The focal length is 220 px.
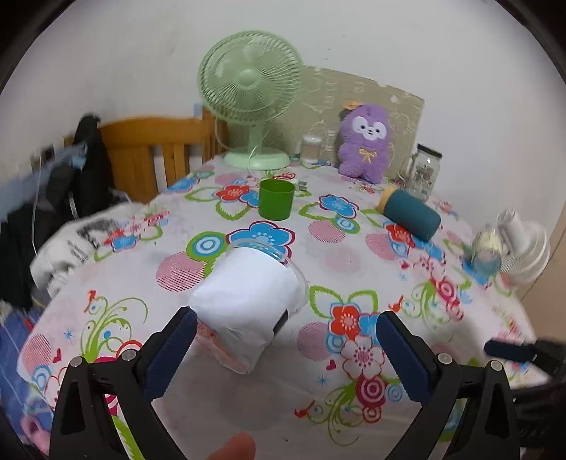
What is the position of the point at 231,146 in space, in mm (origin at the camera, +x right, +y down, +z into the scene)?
(-164, -312, 608)

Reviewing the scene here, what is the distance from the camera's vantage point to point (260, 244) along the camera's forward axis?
0.831ft

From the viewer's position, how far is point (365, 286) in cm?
22.7

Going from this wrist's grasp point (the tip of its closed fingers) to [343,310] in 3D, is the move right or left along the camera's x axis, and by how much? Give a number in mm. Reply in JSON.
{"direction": "right", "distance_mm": 56}

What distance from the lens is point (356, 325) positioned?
0.186m

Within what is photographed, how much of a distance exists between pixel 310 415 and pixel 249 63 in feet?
1.665

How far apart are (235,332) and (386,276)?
0.197 meters

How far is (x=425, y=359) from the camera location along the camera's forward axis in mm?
63

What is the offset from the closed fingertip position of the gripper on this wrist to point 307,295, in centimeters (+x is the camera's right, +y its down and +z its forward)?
(2.2, 1.3, 7.9)

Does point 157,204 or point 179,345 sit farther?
point 157,204

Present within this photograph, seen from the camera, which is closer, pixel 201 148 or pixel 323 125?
pixel 323 125

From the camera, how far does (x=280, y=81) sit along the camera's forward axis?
332 millimetres

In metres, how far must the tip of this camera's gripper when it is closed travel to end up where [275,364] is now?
0.059

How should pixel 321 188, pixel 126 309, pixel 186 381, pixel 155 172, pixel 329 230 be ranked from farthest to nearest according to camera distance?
pixel 155 172
pixel 321 188
pixel 329 230
pixel 126 309
pixel 186 381

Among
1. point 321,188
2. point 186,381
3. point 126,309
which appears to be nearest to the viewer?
point 186,381

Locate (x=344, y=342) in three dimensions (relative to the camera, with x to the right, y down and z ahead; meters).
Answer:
(0.051, 0.082, 0.171)

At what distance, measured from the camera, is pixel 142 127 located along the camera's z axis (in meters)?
0.542

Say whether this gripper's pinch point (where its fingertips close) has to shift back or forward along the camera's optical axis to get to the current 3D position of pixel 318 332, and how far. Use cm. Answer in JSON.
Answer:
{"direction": "forward", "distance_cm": 4.7}

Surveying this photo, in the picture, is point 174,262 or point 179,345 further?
point 174,262

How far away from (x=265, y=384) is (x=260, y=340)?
0.045 m

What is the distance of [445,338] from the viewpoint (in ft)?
0.564

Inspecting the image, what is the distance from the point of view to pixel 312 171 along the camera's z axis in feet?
1.680

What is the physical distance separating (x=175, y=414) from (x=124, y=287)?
14.3cm

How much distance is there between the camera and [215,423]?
0.106 meters

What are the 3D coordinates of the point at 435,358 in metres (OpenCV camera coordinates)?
(0.059, 0.044, 0.062)

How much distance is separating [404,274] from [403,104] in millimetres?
518

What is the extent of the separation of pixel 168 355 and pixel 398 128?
689 mm
